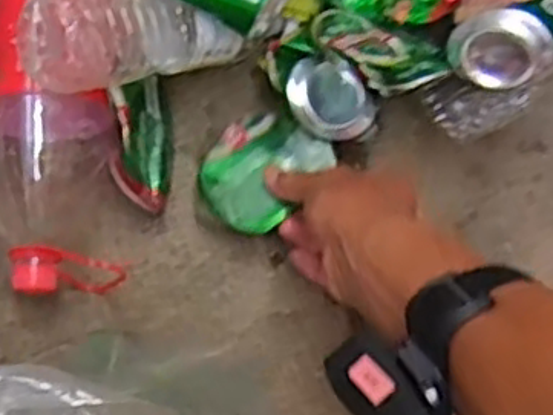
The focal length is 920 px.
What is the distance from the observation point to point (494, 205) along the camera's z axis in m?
0.720

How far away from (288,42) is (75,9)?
0.191 meters

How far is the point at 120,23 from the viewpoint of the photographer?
1.856 feet

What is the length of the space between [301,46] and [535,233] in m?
0.222

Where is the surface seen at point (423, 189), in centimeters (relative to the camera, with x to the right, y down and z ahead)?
(10.9, -1.4, 71.8)

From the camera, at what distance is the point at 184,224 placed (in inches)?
26.76

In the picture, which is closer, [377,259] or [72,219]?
[377,259]

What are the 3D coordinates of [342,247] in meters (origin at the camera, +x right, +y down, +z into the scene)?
(0.036, 0.023, 0.530)

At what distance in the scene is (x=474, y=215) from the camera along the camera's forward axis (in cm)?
72.0

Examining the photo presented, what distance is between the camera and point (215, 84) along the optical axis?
27.97 inches

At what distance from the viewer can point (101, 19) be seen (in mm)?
552

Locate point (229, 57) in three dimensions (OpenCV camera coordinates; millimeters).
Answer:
(-34, -105, 647)

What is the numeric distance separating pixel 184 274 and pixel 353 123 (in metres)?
0.163

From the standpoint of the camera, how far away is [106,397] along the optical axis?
39.5 centimetres

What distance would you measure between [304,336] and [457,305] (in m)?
0.252

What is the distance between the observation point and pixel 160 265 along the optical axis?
2.217 feet

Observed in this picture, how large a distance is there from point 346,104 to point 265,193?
0.085 metres

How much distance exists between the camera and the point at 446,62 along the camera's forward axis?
63.3 cm

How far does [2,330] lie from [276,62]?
27.9 cm
